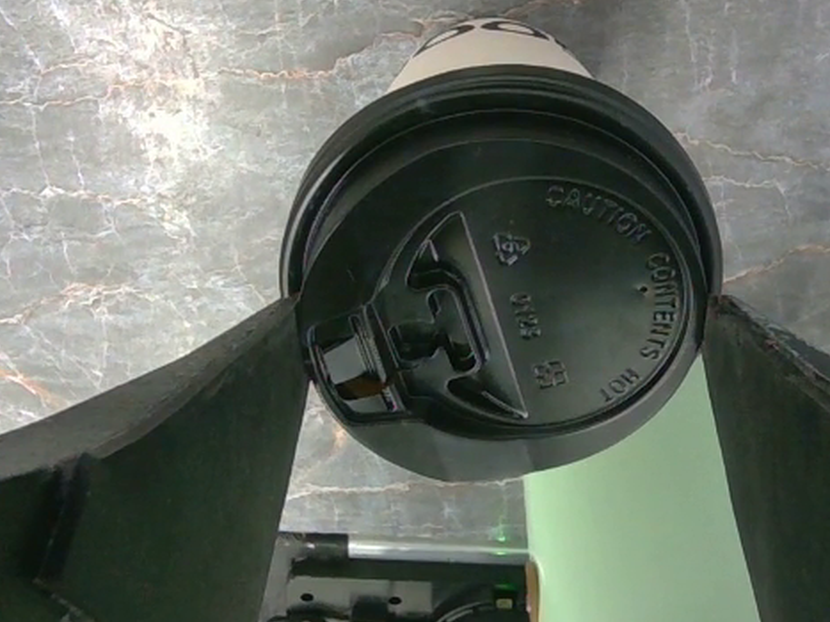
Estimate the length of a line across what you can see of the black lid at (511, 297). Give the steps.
Physical span ≈ 8.0 cm
Edges: (446, 73), (560, 462)
Apparent span = √((560 − 446)² + (462 − 73)²) = 405 px
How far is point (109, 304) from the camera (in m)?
0.280
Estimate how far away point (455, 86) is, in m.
0.132
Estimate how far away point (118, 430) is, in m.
0.082
